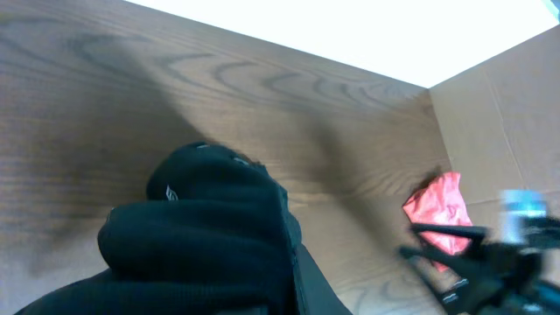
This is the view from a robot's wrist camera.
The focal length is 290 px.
What's the depth to the spot at [212, 109] (cm)? Roughly is fine.

About 48 cm

The spot at [239, 111] or the spot at [493, 273]: which one is farther away from the camera?

The spot at [239, 111]

Verify: the spot at [487, 25] has smaller depth from the camera than the spot at [71, 150]. (yes/no)

No

what depth is the spot at [307, 29] at
I need it in cm. Roughly is fine.

About 58 cm

Has the spot at [304, 46] got more than 40 cm of space between it and the camera? (yes/no)

Yes

Please estimate how far the spot at [212, 109] lies from the spot at [487, 25]. I need it in cm. Roughly is fine.

About 69 cm

